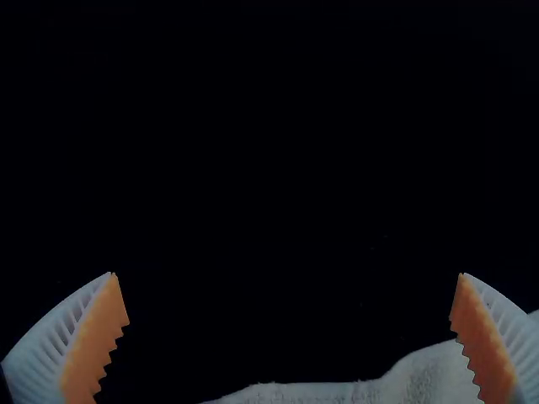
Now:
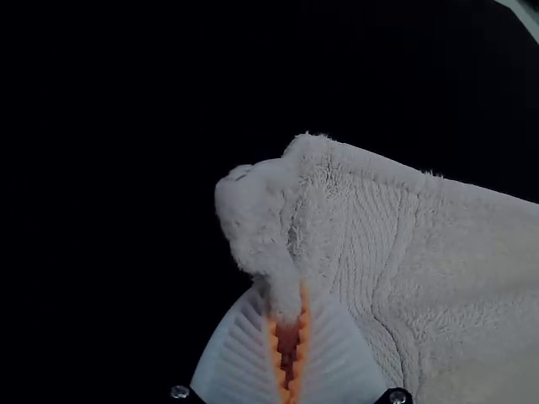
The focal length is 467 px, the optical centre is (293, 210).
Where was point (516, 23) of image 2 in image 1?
out of view
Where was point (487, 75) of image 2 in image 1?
out of view
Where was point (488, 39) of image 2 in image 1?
out of view
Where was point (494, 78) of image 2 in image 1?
out of view
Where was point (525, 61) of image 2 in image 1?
out of view
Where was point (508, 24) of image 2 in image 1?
out of view
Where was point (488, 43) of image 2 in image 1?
out of view
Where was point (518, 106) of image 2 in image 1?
out of view
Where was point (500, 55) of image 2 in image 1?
out of view
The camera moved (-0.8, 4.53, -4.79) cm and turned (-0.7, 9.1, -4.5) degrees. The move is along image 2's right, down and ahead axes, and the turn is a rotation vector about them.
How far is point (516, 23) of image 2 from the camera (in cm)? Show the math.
Same point in image 1: out of view, so can't triangulate
Estimated depth ≈ 71.8 cm
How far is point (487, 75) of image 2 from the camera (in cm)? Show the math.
Same point in image 1: out of view, so can't triangulate
Estimated depth ≈ 49.6 cm
